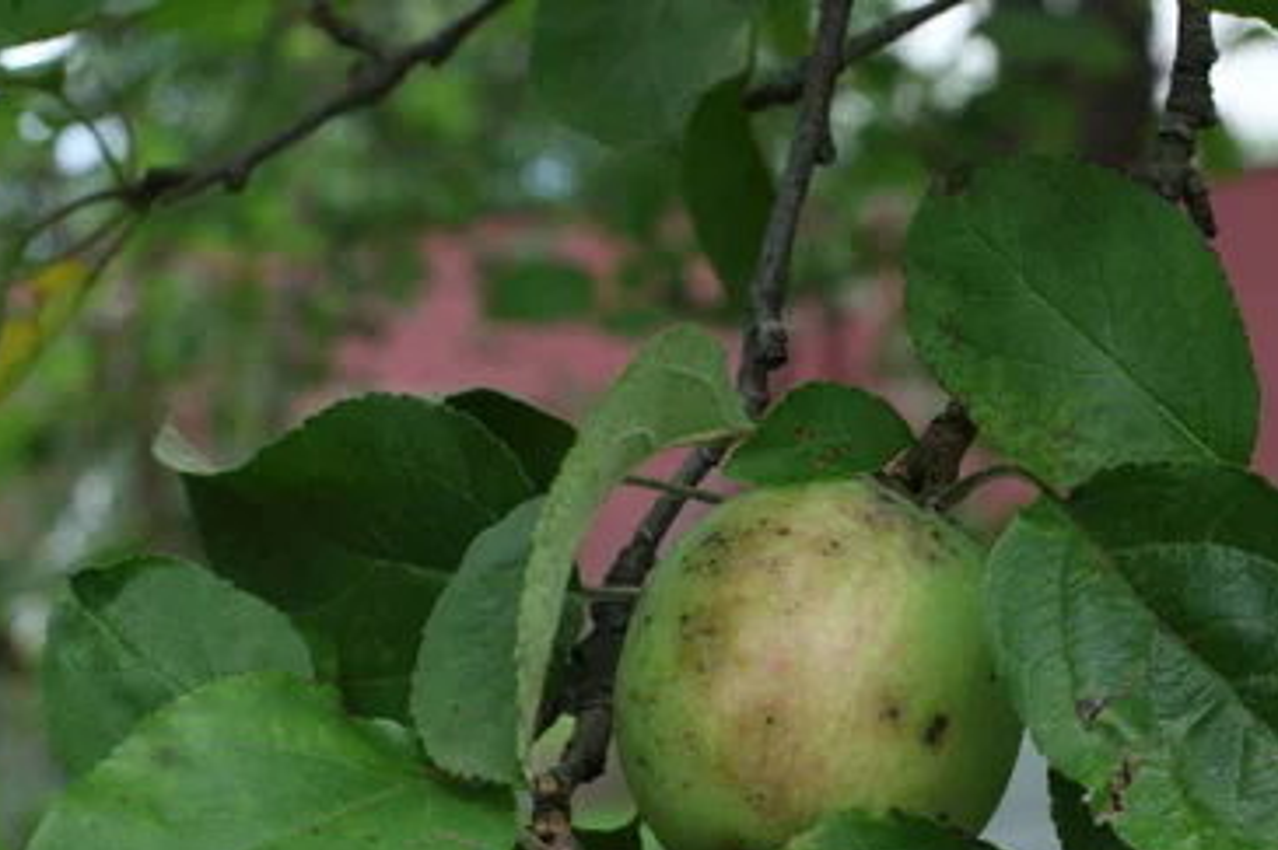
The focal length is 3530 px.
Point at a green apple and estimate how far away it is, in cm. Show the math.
Pixel: (810, 676)
Opposite edges: (624, 771), (982, 589)
Span in pixels = √((982 - 624)² + (771 - 589)²) = 402 px
True span ≈ 6.4 cm
Distance from the camera = focal length · true span / span in pixels = 3530 · 6.4 / 402 = 56.2 cm
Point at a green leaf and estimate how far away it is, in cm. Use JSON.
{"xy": [1241, 715], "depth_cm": 52.9}
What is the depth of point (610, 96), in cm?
72.9
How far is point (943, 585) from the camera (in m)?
0.57
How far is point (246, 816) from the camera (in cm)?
53.0
